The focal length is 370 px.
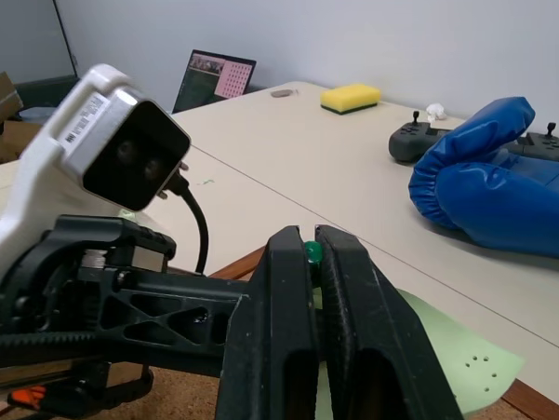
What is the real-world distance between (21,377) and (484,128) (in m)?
0.356

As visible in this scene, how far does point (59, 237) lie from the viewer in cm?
11.4

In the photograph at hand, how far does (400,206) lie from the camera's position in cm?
41.2

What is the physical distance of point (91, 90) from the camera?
0.121 metres

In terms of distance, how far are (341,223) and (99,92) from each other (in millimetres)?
303

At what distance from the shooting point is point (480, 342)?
11.8cm

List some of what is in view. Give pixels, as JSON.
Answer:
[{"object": "green-headed pushpin", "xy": [312, 251]}]

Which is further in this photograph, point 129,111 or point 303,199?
point 303,199

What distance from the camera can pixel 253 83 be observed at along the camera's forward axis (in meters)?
1.010

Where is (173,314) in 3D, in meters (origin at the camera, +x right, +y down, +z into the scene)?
(-0.029, 0.029, 0.101)

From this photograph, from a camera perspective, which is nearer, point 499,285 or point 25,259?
point 25,259

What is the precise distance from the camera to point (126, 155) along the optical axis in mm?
125

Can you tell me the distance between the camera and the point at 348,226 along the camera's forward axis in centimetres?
38.6

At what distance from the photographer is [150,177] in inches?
5.46

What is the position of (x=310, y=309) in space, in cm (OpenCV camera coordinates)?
(0.5, 1.7, 6.3)

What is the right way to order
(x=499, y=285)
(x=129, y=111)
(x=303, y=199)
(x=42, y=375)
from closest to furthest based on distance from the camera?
1. (x=42, y=375)
2. (x=129, y=111)
3. (x=499, y=285)
4. (x=303, y=199)

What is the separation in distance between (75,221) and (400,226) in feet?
1.054

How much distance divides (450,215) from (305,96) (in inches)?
22.29
